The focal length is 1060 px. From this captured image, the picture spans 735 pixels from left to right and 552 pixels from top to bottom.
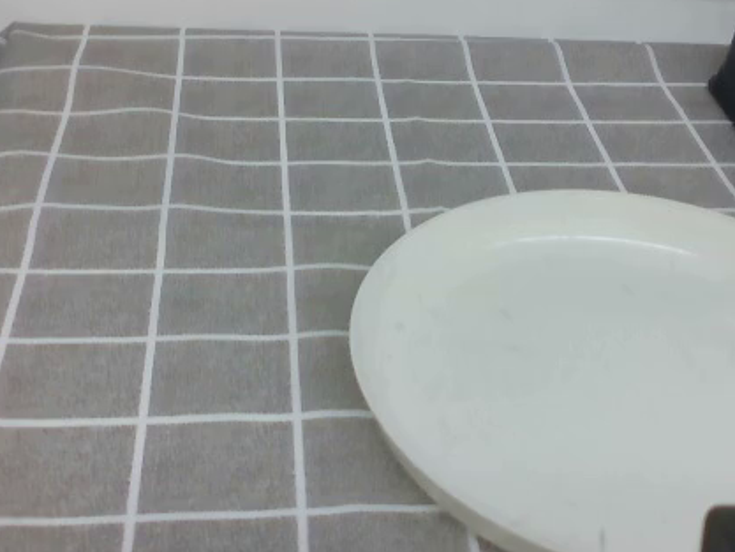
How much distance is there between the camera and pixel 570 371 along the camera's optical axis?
35.9cm

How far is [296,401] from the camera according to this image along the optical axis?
0.345 metres

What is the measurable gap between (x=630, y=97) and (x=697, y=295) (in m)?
0.177

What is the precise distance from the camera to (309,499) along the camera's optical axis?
306 mm

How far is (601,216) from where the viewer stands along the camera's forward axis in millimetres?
438

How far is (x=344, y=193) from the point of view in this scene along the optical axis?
456 millimetres

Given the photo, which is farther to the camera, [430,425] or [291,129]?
[291,129]

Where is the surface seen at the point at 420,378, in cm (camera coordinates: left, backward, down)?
(-1.8, -35.2, 3.4)

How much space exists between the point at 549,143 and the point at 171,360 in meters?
0.225

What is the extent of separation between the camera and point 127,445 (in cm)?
32.6

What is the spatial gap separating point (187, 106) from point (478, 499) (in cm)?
28.7

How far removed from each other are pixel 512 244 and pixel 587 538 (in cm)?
15.8

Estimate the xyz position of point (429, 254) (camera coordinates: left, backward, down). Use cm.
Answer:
(-2.4, -41.1, -0.8)

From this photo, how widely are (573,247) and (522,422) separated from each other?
11.1cm

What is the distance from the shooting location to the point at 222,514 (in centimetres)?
30.2

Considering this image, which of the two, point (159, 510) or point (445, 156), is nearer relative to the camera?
point (159, 510)

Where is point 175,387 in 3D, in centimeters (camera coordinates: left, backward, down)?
(6.3, -34.9, 3.7)

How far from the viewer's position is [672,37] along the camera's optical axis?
0.605m

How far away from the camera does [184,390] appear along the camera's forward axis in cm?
34.8

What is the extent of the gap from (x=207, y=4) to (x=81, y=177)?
16.0 centimetres

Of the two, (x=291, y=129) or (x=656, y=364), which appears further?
(x=291, y=129)
